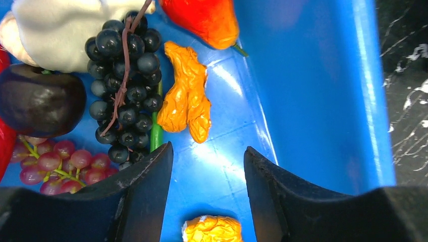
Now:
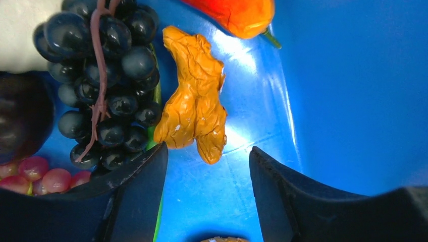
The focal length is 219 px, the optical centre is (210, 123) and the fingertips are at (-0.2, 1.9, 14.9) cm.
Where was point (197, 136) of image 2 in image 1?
[189, 120]
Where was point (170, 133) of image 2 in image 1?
[169, 116]
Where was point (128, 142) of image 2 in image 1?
[138, 123]
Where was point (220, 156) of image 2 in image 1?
[207, 136]
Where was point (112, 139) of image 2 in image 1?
[127, 119]
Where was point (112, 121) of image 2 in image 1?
[127, 106]
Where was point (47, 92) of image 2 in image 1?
[84, 87]
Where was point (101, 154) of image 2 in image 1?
[117, 134]
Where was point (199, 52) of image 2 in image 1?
[189, 58]
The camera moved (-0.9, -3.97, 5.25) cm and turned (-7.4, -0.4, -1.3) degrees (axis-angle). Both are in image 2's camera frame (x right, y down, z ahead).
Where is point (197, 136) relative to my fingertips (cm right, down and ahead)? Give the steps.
In image 1: (189, 120)
Lens distortion: small
Without the rotation = (189, 120) rotated by (7.4, 0.4, 1.3) degrees = (191, 91)
Parallax in y = 91 - 136 = -45 px
Pixels from centre = 91 - 123 = -32 px
Depth = (focal length * move down - pixels from centre * move ahead) / parallax = (219 * (-3.97) - (-32) * 5.25) / (-45) = (-869.43 - (-168)) / (-45) = -701.43 / (-45) = 15.6 cm
Right of the camera = (x - centre x) * depth / focal length = (197 - 210) * 15.6 / 219 = -0.9 cm
Down from the camera = (y - centre y) * depth / focal length = (136 - 123) * 15.6 / 219 = 0.9 cm
From the fingertips = (right, down, depth) - fingertips = (-0.9, 0.9, 15.6) - (-0.2, 1.9, 14.9) = (-0.7, -1.0, 0.7) cm
Between the fingers? maybe
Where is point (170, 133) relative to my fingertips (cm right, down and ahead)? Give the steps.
In image 1: (169, 116)
Lens distortion: small
Without the rotation = (169, 116) rotated by (7.4, 0.4, 1.3) degrees = (171, 87)
Parallax in y = 87 - 133 = -46 px
Pixels from centre = 87 - 123 = -36 px
Depth = (focal length * move down - pixels from centre * move ahead) / parallax = (219 * (-3.97) - (-36) * 5.25) / (-46) = (-869.43 - (-189)) / (-46) = -680.43 / (-46) = 14.8 cm
Right of the camera = (x - centre x) * depth / focal length = (170 - 210) * 14.8 / 219 = -2.7 cm
Down from the camera = (y - centre y) * depth / focal length = (133 - 123) * 14.8 / 219 = 0.7 cm
From the fingertips = (right, down, depth) - fingertips = (-2.7, 0.7, 14.8) - (-0.2, 1.9, 14.9) = (-2.5, -1.2, -0.1) cm
Between the fingers? maybe
